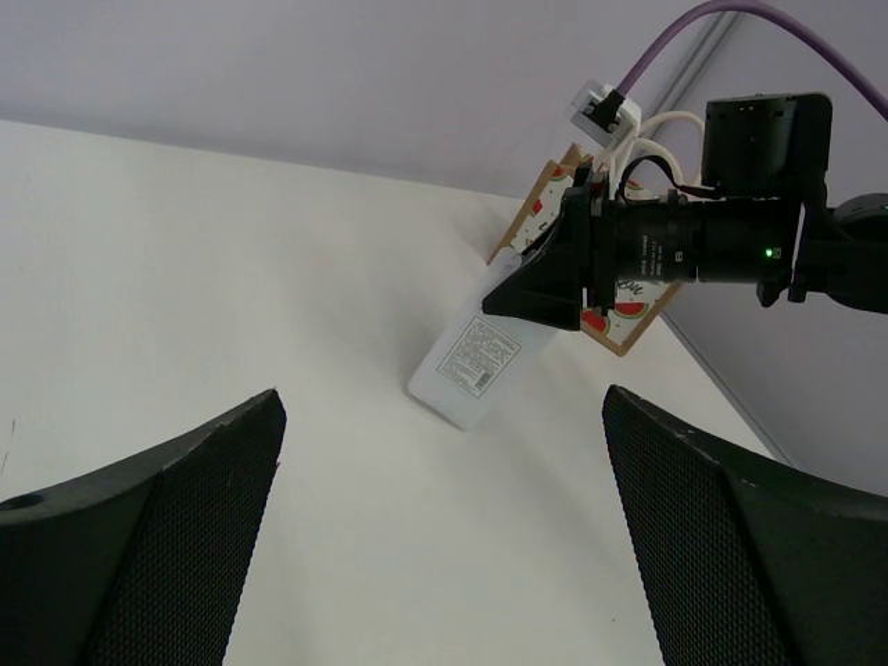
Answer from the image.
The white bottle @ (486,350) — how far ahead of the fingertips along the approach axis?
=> 19.9 centimeters
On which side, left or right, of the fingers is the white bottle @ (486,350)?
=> right
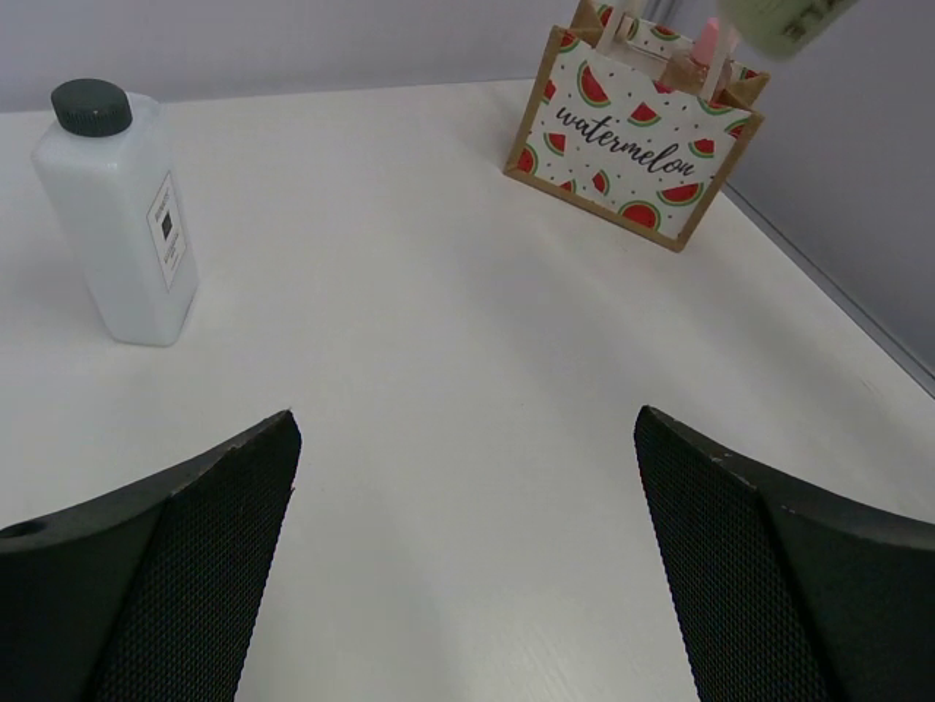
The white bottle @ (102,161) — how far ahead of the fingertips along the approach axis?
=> 17.6 centimeters
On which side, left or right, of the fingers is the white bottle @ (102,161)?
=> left
